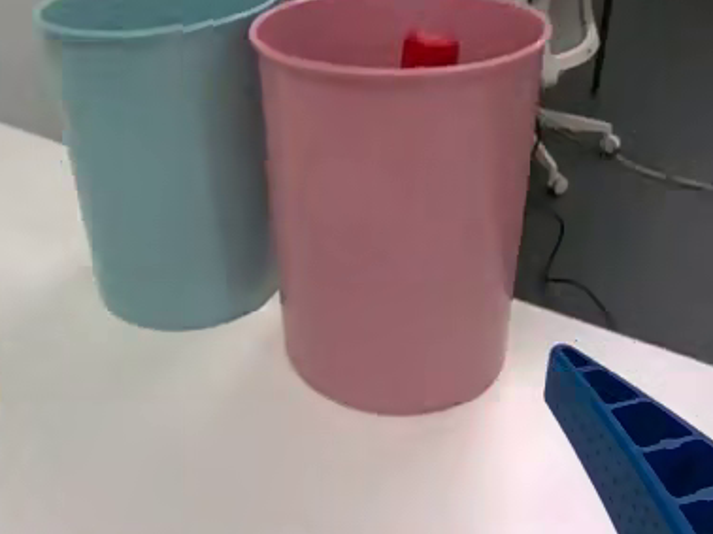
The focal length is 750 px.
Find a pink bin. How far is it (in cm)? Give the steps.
Pixel: (397, 233)
Opposite edges: (272, 200), (523, 200)
Size in the image = 523 − 272 = 251 px
Real size ≈ 13.9 cm
Depth = focal length × real size ÷ size in the image = 750 × 13.9 ÷ 251 = 41.5 cm
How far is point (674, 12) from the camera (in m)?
3.832
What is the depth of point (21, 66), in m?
1.763
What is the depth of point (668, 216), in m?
2.115
